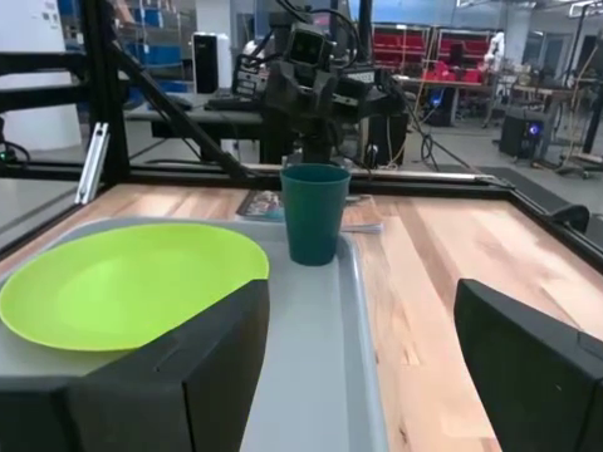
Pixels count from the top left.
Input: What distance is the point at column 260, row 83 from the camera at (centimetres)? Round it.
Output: about 56 cm
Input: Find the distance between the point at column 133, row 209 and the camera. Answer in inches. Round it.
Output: about 26 in
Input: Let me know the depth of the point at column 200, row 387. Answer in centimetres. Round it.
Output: about 7 cm
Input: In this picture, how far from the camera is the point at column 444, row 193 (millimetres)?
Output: about 762 mm
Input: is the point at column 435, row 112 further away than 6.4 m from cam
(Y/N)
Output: N
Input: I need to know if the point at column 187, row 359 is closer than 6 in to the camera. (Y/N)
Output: Y
